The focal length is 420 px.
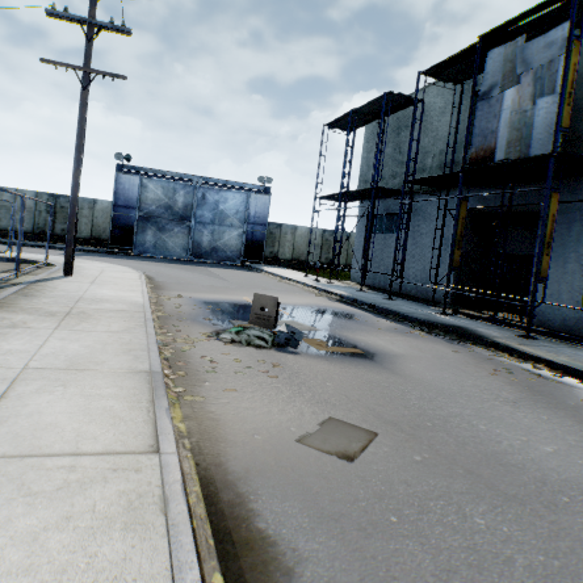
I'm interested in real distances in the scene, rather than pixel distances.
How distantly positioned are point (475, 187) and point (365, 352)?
11.9 meters

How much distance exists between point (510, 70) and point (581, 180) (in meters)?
4.02

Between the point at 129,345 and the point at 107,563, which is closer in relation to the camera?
the point at 107,563

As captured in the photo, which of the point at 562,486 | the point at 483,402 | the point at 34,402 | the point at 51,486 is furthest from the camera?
the point at 483,402

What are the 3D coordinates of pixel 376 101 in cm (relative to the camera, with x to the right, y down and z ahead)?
(393, -903, 1965)

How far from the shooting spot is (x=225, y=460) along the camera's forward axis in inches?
142

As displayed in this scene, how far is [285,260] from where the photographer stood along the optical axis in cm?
3392

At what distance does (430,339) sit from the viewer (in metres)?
10.6

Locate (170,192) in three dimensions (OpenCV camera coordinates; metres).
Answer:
(-8.99, -7.33, 29.67)

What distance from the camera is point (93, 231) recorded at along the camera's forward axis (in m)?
28.3

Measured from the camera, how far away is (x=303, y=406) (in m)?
5.07

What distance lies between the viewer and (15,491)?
8.08ft

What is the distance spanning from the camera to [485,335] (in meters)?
11.0

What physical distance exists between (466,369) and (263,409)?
15.5 ft

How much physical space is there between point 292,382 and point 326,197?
19.6 m

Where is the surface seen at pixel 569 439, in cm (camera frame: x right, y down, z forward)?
(316, 167, 530)

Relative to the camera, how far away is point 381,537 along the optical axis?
2.97 meters

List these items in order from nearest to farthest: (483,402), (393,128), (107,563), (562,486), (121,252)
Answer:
(107,563)
(562,486)
(483,402)
(393,128)
(121,252)

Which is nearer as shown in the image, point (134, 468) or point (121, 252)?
point (134, 468)

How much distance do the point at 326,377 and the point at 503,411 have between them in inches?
91.6

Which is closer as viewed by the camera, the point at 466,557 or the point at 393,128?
the point at 466,557

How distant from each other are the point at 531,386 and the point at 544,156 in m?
6.81

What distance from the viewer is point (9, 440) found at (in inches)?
117
